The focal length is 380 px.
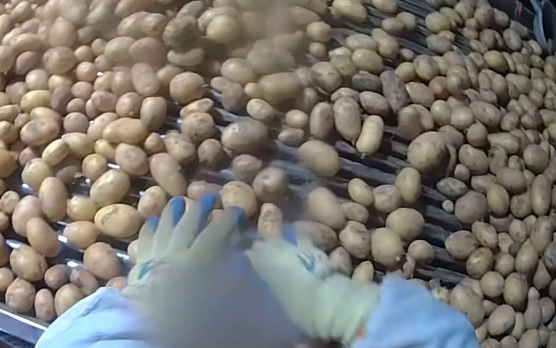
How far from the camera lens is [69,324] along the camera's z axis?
0.905 feet

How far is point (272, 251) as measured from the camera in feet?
1.270

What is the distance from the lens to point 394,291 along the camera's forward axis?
326 millimetres

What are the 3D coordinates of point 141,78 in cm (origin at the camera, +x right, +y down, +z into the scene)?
(-19.0, -14.3, 50.9)

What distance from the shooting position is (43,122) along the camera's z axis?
45.9cm

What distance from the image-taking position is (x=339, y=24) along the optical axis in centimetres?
66.6

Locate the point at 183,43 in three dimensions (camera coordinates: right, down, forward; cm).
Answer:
(-13.2, -20.0, 53.3)

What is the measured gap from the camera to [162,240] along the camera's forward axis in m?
0.373

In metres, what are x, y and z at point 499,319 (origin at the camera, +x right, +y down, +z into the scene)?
(0.332, 0.187, 0.448)

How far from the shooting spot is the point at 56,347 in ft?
0.809

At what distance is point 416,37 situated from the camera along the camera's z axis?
0.726 m

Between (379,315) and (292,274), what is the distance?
9.2cm

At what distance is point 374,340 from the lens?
0.979 feet
